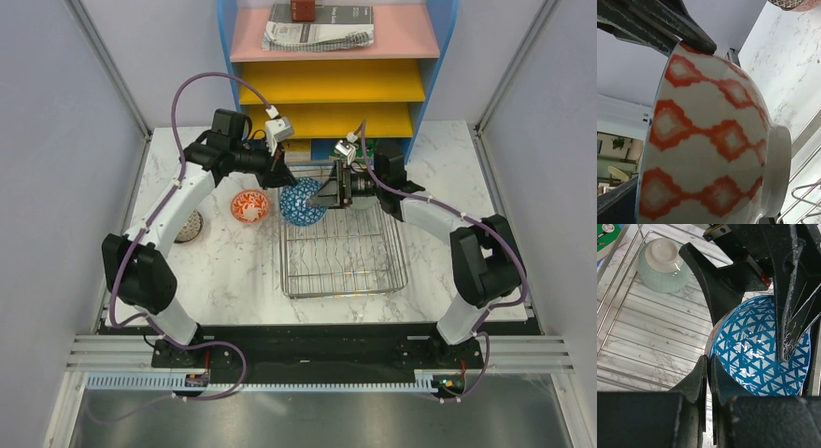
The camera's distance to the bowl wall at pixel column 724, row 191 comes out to 9.8 cm.
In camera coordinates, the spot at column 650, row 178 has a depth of 9.2 cm.
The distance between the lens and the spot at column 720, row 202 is 9.8 cm.
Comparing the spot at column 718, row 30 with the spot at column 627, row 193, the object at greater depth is the spot at column 718, row 30.
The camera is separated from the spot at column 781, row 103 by 49.5 cm.
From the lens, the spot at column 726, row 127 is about 10.2 cm away.
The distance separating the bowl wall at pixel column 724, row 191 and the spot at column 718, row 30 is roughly 70.9 cm.
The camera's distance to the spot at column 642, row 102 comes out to 91.7 cm.
